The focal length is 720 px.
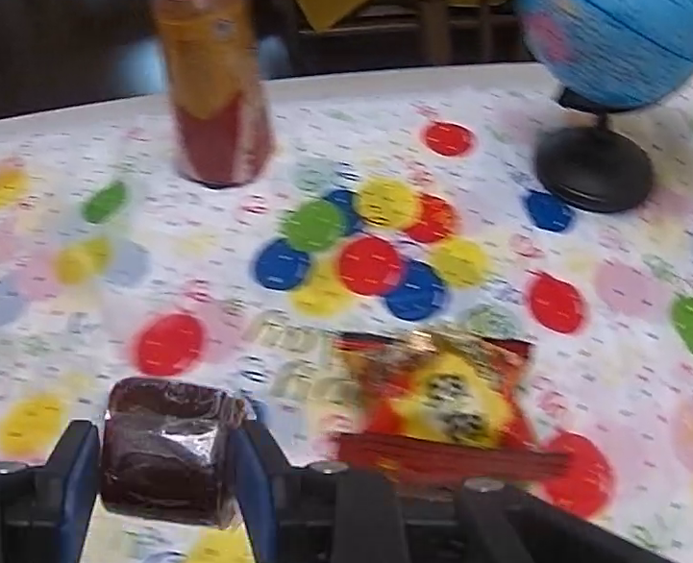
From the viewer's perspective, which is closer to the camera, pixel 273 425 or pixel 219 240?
pixel 273 425

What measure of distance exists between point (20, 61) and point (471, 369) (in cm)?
258.7

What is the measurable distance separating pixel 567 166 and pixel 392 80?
0.632 feet

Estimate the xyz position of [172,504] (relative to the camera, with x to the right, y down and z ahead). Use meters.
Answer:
(-0.031, 0.042, 0.126)

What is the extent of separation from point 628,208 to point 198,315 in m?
0.310

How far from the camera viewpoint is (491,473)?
0.314m

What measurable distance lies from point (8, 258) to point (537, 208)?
0.384 meters

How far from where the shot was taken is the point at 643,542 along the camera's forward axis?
31.6cm

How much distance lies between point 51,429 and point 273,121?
1.059 feet

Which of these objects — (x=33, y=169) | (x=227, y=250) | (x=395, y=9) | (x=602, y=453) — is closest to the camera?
(x=602, y=453)

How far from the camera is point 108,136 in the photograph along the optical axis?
59.0cm

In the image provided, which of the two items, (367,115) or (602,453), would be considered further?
(367,115)

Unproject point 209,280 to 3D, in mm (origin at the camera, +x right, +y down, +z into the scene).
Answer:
(-89, -1, 458)

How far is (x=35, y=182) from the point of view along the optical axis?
549 millimetres

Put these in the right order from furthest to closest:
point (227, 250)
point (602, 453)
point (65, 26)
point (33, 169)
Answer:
point (65, 26)
point (33, 169)
point (227, 250)
point (602, 453)

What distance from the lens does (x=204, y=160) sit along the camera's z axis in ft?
1.681

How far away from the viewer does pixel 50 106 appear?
2146mm

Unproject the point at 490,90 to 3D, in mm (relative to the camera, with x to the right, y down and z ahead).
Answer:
(131, -163, 608)

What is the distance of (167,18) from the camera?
443mm

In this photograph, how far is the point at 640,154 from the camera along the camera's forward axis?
0.519 metres

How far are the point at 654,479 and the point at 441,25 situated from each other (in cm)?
69.7

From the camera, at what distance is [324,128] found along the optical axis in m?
0.577

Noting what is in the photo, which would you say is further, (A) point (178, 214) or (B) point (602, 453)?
(A) point (178, 214)
